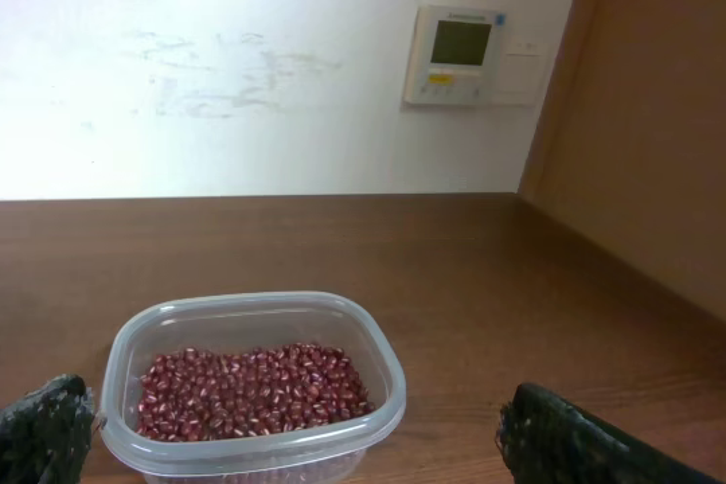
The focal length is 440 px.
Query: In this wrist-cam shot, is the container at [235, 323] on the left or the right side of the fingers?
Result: The answer is left.
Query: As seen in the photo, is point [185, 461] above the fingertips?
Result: No.
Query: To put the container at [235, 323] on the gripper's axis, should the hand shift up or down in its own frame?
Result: It's down.
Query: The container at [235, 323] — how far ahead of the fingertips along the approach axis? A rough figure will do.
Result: The container at [235, 323] is 17 cm ahead.
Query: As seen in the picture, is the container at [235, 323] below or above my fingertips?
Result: The container at [235, 323] appears above the fingertips in the picture.
